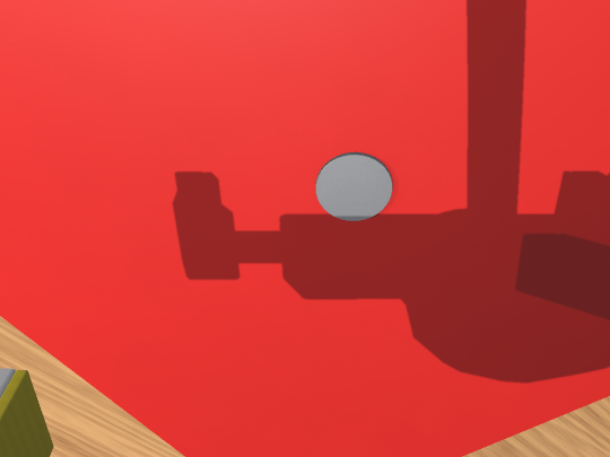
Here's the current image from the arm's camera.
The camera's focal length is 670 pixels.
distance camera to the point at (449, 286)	24.8 cm
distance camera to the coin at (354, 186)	22.3 cm
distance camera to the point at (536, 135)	21.3 cm
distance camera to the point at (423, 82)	20.4 cm
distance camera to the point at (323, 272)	24.7 cm
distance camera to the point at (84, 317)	26.3 cm
